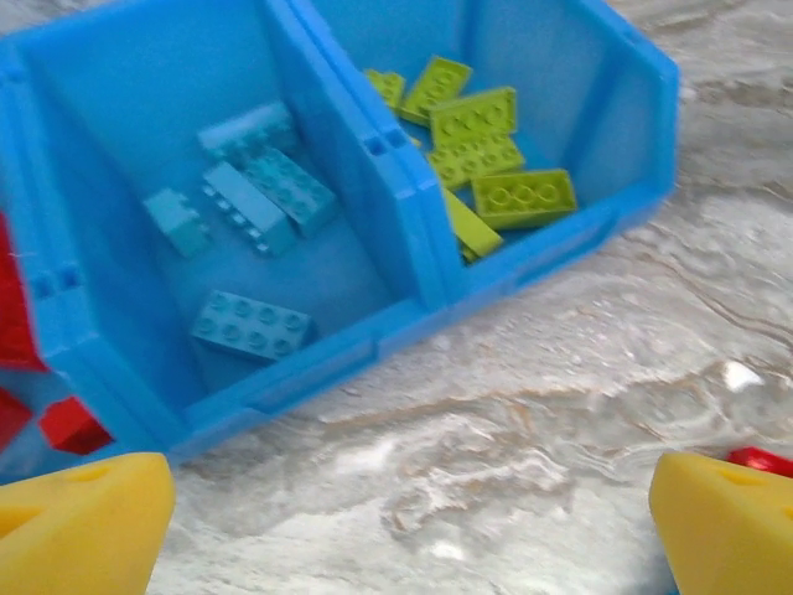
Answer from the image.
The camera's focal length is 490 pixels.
Drawing a vertical divider line midway between the small blue lego at 301,197 and the red lego at 67,424, which side of it is the red lego at 67,424 on, left or right?
Answer:
Left
If a cloth is pulled across the picture starting from the right edge, which gets covered first: the red lego at 67,424 or the light blue lego at 249,210?
Answer:
The light blue lego
